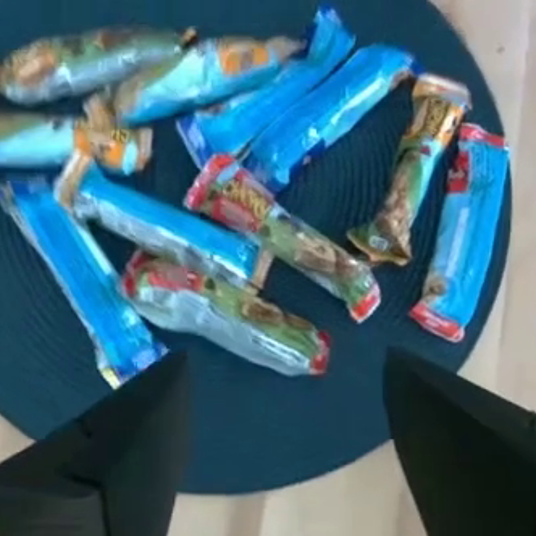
I need to center on the wrapper at (443, 312). Shift left or right? -> Right
What is the forward (approach-axis) distance from the jaw tips to the wrapper at (443, 312), in cm? -> Approximately 19.0 cm
